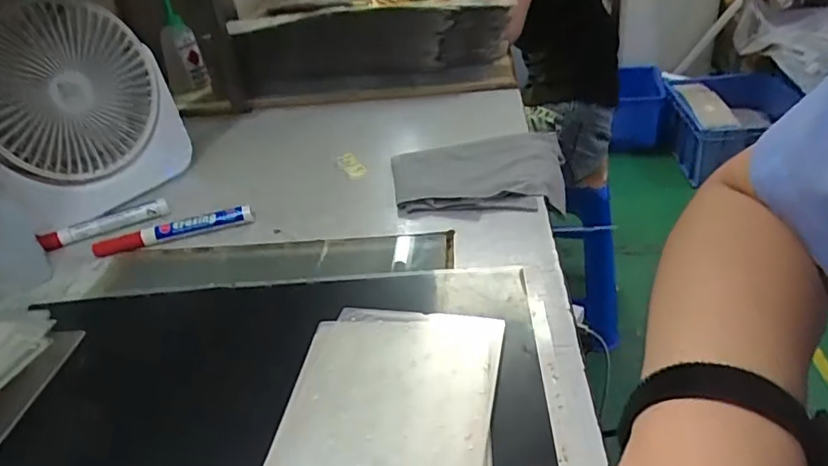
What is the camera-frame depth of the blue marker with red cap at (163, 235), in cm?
50.9
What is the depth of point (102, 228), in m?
0.528
